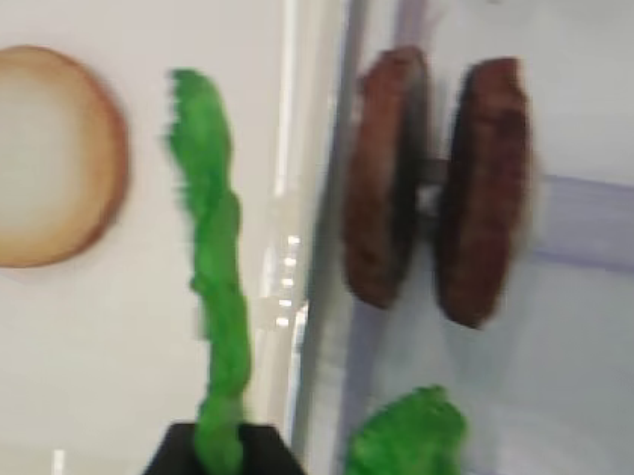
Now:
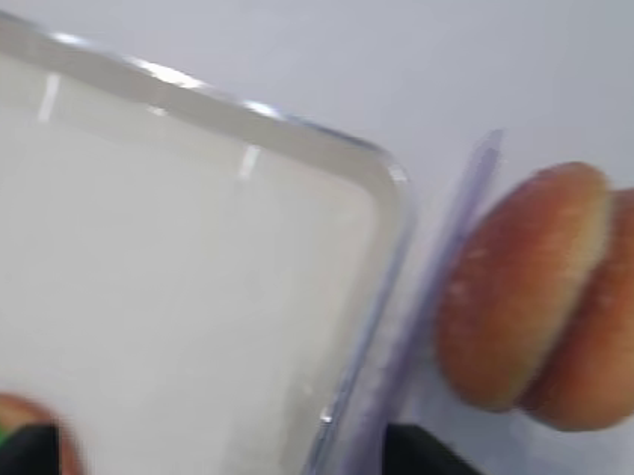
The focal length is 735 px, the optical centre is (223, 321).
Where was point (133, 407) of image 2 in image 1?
[195, 21]
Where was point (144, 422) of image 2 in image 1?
[208, 35]
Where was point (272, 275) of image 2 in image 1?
out of view
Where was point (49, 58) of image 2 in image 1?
out of view
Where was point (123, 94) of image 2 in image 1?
out of view
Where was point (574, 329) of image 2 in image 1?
out of view
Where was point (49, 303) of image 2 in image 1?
out of view
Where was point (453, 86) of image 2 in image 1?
out of view
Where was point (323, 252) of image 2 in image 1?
out of view
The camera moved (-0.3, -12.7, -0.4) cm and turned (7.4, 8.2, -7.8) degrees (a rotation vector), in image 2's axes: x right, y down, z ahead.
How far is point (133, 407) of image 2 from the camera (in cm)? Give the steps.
Match in image 1: (195, 21)
Lens distortion: small
Without the rotation = (195, 21) rotated by (-7.4, -8.2, 7.8) degrees = (126, 116)
Disparity in y = 116 − 407 = -291 px
Pixels from centre = 116 − 321 = -205 px
Depth = (focal length × move down − pixels from centre × move ahead) / disparity = (735 × (-12.7) − (-205) × (-0.4)) / (-291) = (-9334.5 − 82) / (-291) = -9416.5 / (-291) = 32.4 cm
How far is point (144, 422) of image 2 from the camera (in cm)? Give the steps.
Match in image 1: (208, 35)
Lens distortion: small
Without the rotation = (208, 35) rotated by (-7.4, -8.2, 7.8) degrees = (136, 131)
Disparity in y = 131 − 422 = -291 px
Pixels from centre = 131 − 321 = -190 px
Depth = (focal length × move down − pixels from centre × move ahead) / disparity = (735 × (-12.7) − (-190) × (-0.4)) / (-291) = (-9334.5 − 76) / (-291) = -9410.5 / (-291) = 32.3 cm
